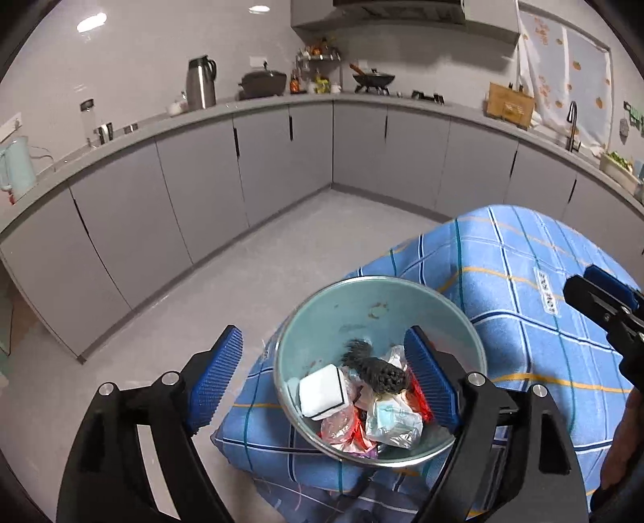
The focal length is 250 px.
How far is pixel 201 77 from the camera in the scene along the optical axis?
0.736 m

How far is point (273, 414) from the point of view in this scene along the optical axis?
35.1 centimetres

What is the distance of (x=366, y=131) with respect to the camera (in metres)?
1.487

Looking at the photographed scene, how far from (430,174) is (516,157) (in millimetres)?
587

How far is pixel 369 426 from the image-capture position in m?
0.246

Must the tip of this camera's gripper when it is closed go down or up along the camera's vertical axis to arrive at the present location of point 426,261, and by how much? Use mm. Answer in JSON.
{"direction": "up", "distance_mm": 39}

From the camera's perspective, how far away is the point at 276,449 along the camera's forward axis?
1.024 feet

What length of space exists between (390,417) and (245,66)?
6.799 ft

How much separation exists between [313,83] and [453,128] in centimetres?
110.9

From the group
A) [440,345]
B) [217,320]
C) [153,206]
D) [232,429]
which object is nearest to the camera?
[440,345]

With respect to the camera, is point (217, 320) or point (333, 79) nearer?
point (217, 320)

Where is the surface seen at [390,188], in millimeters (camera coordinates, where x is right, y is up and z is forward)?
(475, 530, 1635)

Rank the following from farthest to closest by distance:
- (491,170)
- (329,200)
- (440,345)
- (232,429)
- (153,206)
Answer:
(329,200), (491,170), (153,206), (232,429), (440,345)

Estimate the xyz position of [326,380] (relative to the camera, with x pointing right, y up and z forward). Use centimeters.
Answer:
(0.5, -14.3, 28.3)

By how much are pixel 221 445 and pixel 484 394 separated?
1.488 ft

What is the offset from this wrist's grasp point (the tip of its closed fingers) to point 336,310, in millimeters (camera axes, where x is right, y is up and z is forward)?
(18, -25, 187)

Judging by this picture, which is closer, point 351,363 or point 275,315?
point 351,363

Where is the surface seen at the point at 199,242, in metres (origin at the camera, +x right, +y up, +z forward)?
(-0.606, 0.106, 1.112)

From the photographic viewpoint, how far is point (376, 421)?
9.56 inches

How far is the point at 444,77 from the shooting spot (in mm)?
1332

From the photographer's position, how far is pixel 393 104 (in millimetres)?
1269

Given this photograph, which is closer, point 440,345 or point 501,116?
point 440,345

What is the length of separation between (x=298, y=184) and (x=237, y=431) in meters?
1.484

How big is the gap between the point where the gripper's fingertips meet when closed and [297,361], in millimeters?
176

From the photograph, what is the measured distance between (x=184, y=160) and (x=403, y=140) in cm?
125.8

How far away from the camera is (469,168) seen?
3.999 feet

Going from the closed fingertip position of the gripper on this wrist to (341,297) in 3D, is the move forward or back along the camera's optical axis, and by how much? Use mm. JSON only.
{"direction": "forward", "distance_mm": 180}
